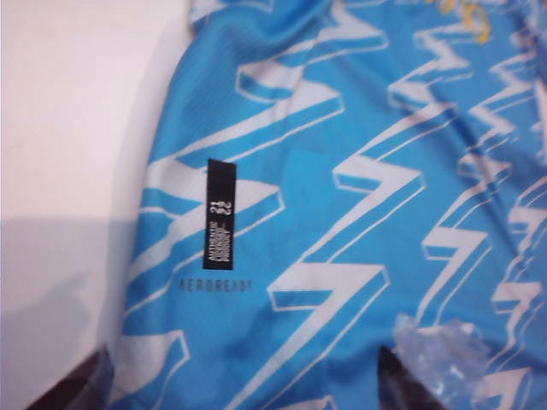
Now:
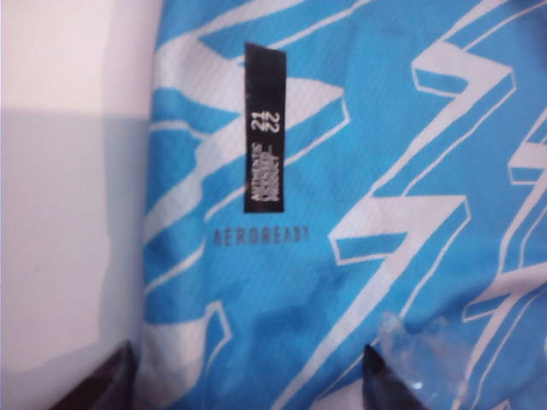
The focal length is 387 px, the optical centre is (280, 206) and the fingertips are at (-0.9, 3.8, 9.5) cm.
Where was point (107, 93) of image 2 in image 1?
[114, 193]
